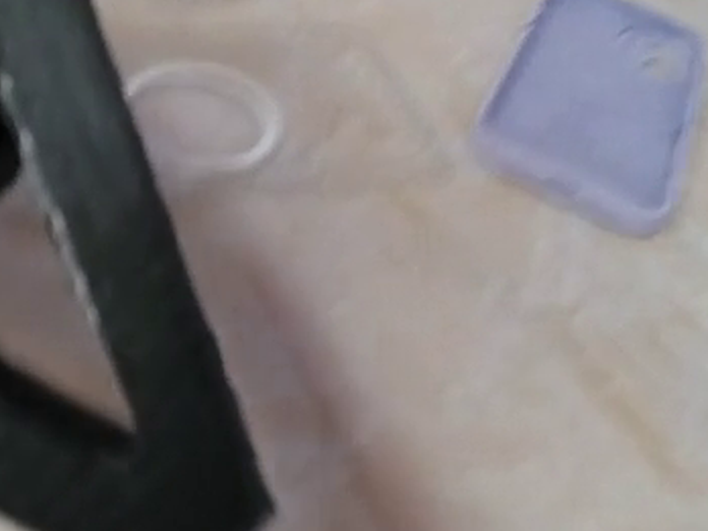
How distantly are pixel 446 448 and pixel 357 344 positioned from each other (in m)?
0.039

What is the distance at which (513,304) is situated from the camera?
31.7 centimetres

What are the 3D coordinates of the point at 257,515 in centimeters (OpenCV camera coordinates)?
(-0.9, 2.5, 10.0)

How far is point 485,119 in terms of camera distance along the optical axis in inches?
14.62

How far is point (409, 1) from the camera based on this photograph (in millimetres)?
429

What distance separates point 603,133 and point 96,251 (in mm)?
325

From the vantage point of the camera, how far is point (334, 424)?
0.878ft

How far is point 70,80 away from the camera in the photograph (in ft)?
0.292

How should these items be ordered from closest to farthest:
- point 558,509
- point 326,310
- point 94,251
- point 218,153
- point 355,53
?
point 94,251, point 558,509, point 326,310, point 218,153, point 355,53

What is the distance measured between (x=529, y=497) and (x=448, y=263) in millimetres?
83

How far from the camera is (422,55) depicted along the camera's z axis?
0.402 m

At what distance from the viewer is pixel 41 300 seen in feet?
0.883

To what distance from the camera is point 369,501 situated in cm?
25.4

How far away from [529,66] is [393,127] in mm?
80

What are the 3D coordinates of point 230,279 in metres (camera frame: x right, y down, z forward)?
(-0.035, 0.004, 0.293)

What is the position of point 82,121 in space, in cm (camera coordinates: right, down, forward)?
(-2.4, -1.3, 9.0)

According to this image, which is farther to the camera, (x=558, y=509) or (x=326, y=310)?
(x=326, y=310)

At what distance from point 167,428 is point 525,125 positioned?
30.3 centimetres

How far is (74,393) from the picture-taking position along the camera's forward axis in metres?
0.252

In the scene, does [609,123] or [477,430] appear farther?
[609,123]

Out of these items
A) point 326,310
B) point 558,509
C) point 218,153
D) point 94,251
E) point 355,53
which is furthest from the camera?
point 355,53

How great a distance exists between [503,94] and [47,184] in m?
0.317

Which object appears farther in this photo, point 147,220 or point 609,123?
point 609,123
